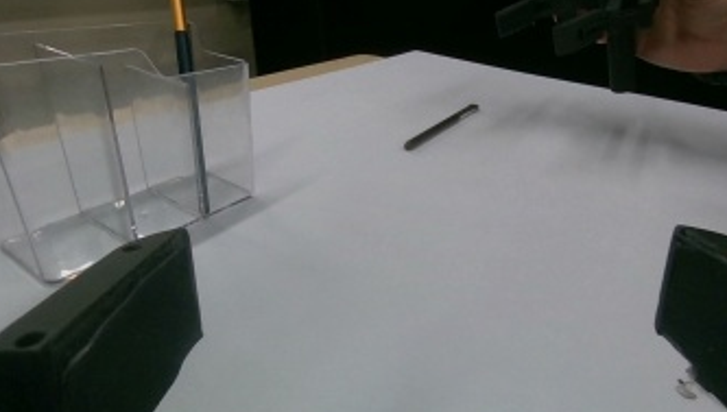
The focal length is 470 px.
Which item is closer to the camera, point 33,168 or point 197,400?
point 197,400

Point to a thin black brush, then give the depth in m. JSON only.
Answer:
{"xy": [442, 125], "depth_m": 0.442}

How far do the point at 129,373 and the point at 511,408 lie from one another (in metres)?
0.148

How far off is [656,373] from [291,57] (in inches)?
59.34

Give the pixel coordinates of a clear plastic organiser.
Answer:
(90, 158)

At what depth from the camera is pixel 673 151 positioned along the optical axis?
0.427 m

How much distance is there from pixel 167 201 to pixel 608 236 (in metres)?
0.262

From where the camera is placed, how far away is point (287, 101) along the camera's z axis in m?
0.491

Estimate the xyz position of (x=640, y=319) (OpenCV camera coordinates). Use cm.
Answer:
(13.6, 5.6, 22.5)

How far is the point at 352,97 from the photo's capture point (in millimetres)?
522

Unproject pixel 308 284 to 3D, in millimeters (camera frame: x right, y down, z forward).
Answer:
(-27, 39, 234)

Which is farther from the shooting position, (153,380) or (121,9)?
(121,9)

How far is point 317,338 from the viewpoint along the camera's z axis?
20.2 cm

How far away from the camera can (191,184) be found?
26.4cm

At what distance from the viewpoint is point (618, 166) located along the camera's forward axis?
1.287 feet

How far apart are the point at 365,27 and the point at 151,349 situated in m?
1.610

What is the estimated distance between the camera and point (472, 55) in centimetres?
136.7

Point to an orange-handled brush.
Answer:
(184, 68)

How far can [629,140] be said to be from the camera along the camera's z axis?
449 mm

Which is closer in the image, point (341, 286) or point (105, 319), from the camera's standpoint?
point (105, 319)
